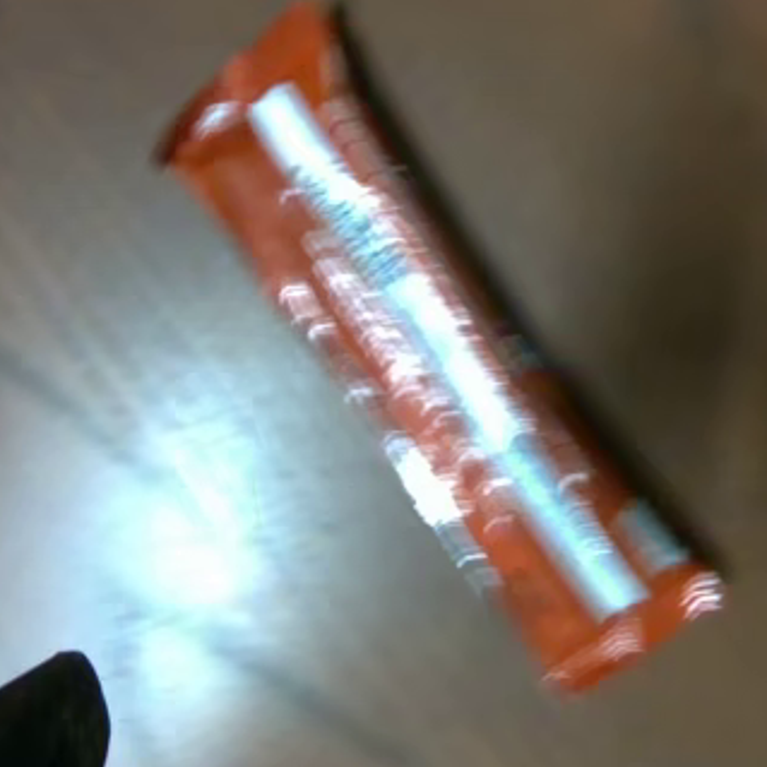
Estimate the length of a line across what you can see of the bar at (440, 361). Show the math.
Actual size ≈ 17.9 cm
Opposite edges: (234, 60), (641, 655)
Size in the image = √((641 - 234)² + (655 - 60)²) = 721 px
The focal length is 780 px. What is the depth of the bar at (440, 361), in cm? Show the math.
Distance from the camera = focal length × actual size / size in the image = 780 × 17.9 / 721 = 19.4 cm
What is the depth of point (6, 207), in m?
0.204
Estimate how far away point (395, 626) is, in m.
0.217
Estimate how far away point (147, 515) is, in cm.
21.7
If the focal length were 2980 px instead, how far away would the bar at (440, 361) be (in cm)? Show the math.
Distance from the camera = focal length × actual size / size in the image = 2980 × 17.9 / 721 = 74.0 cm
